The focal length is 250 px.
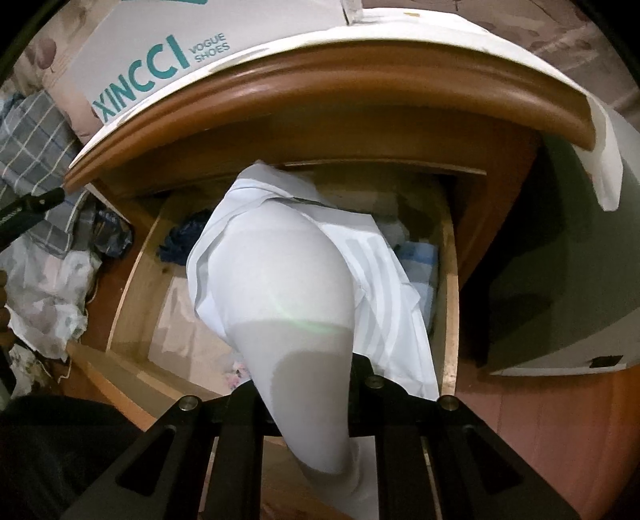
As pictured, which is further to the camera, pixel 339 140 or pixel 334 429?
pixel 339 140

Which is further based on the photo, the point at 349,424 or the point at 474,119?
the point at 474,119

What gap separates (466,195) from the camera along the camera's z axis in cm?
16.4

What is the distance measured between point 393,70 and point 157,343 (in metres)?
0.373

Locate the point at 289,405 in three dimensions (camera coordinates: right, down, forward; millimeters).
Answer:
(-9, 41, 69)

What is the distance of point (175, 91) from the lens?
0.286 feet

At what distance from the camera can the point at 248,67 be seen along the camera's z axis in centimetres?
7.5

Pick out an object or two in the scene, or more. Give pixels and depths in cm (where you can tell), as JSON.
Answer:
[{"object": "open drawer", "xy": [450, 304], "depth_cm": 16.0}, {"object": "dark blue garment", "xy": [180, 240], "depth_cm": 29.5}, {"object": "white underwear", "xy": [280, 288]}]

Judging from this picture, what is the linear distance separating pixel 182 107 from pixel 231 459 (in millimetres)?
146

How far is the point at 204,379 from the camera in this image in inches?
9.72

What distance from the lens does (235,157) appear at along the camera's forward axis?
0.492 feet

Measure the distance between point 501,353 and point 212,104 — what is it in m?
0.409

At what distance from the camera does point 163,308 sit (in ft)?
0.995

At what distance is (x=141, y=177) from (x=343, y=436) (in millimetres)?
260

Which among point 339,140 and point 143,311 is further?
point 143,311

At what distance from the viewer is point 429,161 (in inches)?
5.07

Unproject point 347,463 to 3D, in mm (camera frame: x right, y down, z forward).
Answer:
(10, 69, 70)

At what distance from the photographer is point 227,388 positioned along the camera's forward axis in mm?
237
